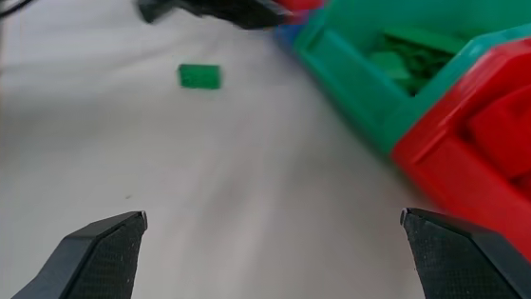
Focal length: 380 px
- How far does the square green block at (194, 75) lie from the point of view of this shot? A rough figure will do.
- 28 cm
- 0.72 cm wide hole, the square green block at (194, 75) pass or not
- no
